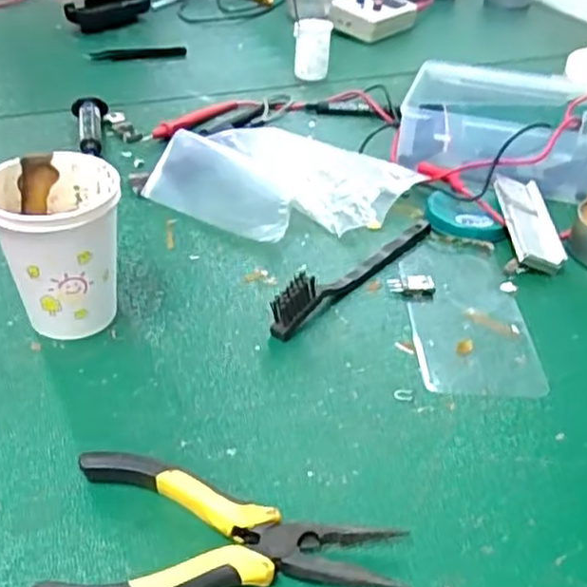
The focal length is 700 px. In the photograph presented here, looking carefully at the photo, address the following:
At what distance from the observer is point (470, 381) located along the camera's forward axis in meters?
0.402

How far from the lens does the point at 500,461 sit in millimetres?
359

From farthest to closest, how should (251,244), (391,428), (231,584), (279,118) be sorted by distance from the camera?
(279,118) > (251,244) > (391,428) > (231,584)

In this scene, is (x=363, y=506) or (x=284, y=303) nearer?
(x=363, y=506)

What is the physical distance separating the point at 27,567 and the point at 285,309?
0.198 metres

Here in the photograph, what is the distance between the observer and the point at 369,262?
1.575ft

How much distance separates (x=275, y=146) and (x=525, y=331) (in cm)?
28.0

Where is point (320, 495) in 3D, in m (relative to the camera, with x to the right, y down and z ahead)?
(0.013, 0.098, 0.335)

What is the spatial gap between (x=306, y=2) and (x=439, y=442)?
0.745 m

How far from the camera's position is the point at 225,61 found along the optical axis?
0.833 meters

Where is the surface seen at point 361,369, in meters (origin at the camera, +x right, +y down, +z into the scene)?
(0.039, 0.044, 0.404)

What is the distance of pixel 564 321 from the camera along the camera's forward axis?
454 millimetres

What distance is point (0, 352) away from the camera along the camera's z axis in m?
0.399

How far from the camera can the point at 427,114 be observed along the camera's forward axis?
0.580m

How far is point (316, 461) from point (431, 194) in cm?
27.4

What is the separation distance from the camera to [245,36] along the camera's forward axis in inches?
34.68

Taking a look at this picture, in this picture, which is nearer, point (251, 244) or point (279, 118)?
point (251, 244)

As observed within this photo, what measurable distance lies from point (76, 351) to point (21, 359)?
31 mm

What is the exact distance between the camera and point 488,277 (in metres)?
0.482

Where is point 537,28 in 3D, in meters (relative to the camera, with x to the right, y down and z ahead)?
(0.323, -0.351, 0.986)

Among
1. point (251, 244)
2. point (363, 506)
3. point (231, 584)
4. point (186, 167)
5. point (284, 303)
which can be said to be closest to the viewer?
point (231, 584)

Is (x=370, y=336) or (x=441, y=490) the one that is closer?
(x=441, y=490)

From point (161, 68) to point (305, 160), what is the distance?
26.8 centimetres
